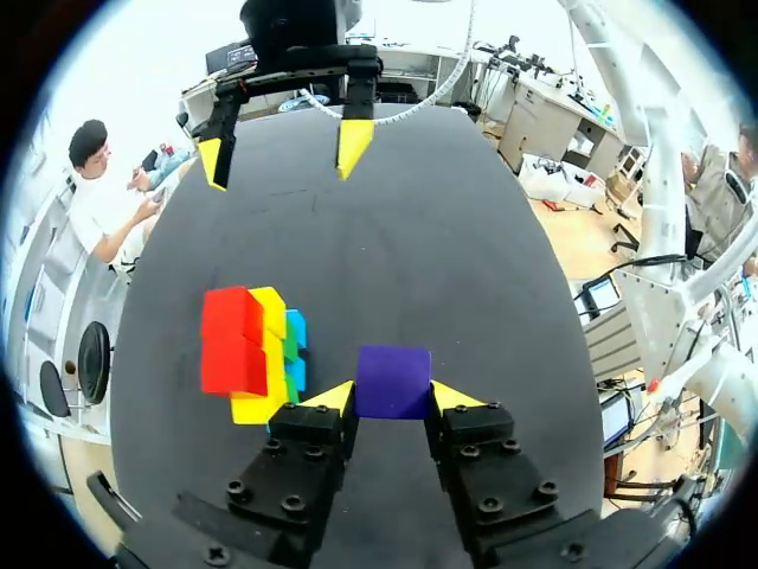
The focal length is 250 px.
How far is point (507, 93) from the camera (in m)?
1.503
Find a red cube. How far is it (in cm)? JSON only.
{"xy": [232, 364], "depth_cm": 10.8}
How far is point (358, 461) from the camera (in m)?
0.184
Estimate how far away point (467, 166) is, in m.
0.389
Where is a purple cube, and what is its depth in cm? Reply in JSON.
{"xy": [393, 378], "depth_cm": 10.0}
